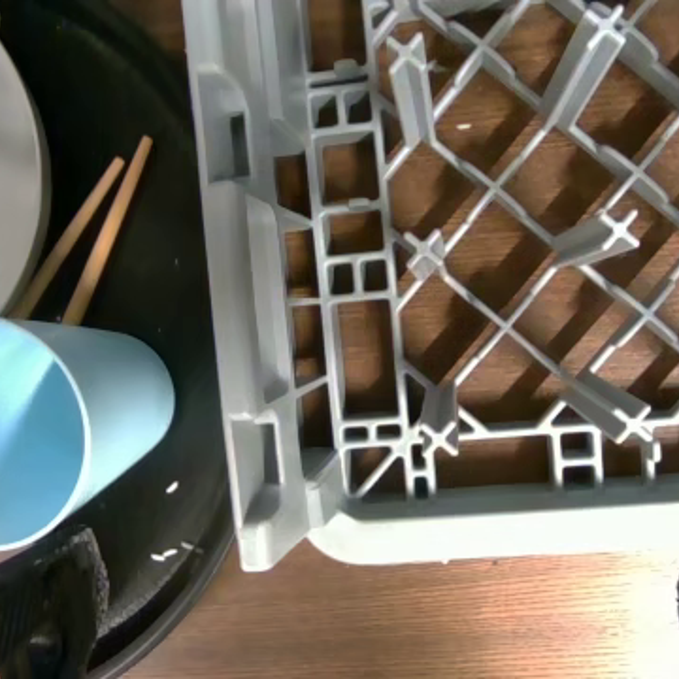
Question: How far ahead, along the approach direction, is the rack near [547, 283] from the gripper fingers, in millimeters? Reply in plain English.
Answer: The axial distance from the jaws to the rack near [547, 283] is 172 mm.

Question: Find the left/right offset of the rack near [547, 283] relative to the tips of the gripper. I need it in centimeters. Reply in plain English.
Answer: Measured left/right from the fingertips, the rack near [547, 283] sits 6.5 cm to the right.

